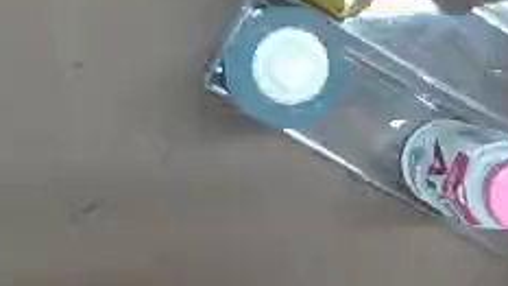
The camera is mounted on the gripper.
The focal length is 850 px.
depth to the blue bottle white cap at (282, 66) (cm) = 43
